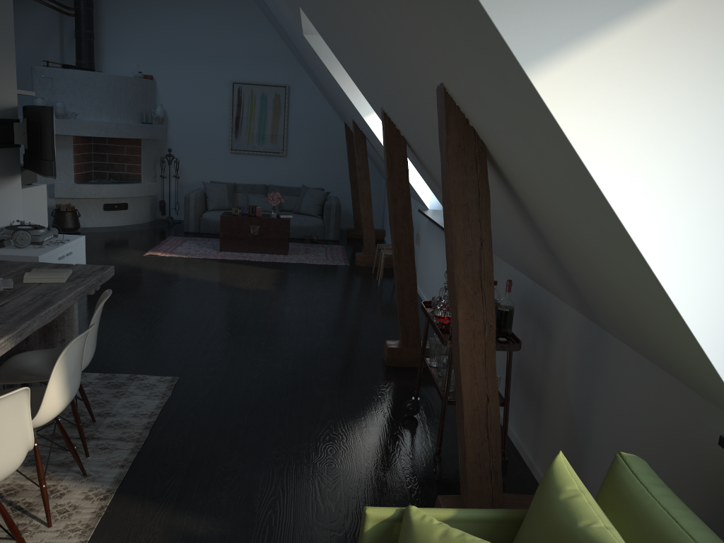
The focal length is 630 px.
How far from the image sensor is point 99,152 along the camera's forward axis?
10.1 m

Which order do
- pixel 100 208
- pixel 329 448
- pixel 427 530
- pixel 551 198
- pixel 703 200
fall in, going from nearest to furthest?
pixel 703 200 < pixel 427 530 < pixel 551 198 < pixel 329 448 < pixel 100 208

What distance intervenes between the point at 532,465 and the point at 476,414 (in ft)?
3.25

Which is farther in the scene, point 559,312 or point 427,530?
point 559,312

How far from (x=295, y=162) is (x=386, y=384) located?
722cm

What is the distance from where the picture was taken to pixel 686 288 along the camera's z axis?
1.59 metres

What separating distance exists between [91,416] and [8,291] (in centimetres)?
82

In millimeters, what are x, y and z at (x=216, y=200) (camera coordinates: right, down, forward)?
(-2304, -1127, 9941)

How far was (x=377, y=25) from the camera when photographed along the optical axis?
259 centimetres

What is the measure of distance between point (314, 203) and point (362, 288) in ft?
11.2

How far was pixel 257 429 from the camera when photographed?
3.55m

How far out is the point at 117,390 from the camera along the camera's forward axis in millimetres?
3907

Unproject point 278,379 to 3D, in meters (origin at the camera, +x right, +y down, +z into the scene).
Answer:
(-0.57, 0.74, 4.29)

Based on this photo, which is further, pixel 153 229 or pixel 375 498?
pixel 153 229

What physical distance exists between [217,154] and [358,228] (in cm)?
279

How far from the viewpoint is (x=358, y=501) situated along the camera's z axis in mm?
2922

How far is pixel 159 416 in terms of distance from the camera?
11.9ft

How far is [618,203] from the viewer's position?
5.02 feet

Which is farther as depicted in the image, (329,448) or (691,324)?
(329,448)

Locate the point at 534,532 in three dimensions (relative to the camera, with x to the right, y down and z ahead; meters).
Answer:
(0.46, 0.69, 1.67)

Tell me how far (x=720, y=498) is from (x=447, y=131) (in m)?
1.45

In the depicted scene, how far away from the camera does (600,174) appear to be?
1.51 metres

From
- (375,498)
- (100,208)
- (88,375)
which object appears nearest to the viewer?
(375,498)
